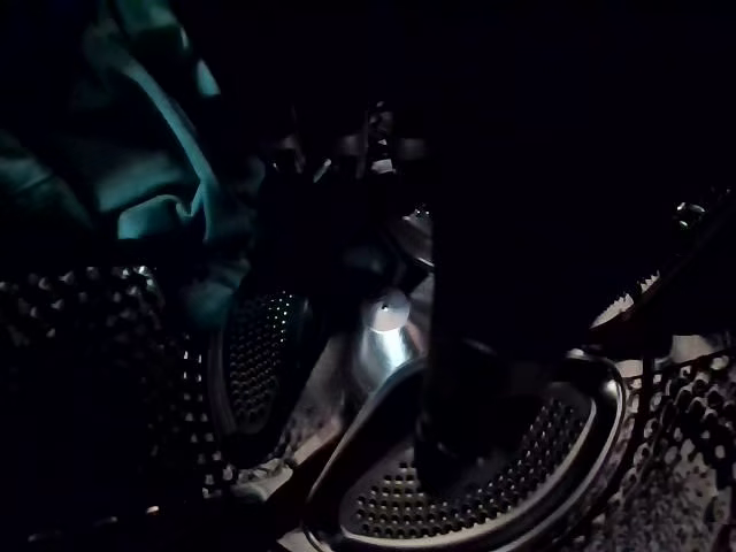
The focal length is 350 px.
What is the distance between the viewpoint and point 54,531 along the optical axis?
0.148m

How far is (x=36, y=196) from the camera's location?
0.457ft

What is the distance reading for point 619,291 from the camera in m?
0.128

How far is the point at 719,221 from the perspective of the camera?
0.117m

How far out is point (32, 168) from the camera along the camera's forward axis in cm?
13.8

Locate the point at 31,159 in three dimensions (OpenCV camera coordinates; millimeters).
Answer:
(-139, -51, 137)

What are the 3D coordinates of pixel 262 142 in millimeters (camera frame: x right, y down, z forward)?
(-47, -59, 142)

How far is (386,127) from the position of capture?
110 mm

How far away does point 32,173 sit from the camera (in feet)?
0.454

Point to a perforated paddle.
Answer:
[495,495]

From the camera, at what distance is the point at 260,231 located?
0.766ft
